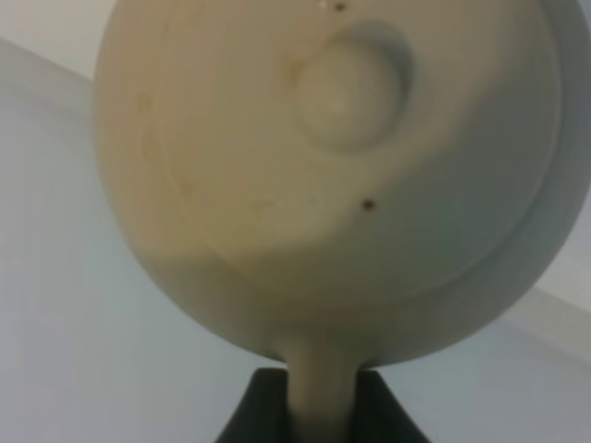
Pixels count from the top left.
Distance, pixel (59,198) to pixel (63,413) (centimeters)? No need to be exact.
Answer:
11
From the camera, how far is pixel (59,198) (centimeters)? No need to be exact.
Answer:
31
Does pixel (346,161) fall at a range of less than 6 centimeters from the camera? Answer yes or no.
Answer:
No.
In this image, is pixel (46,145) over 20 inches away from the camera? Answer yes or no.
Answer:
No.
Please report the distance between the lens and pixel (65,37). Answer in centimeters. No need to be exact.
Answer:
27
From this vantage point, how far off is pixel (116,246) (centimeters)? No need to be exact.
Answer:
32
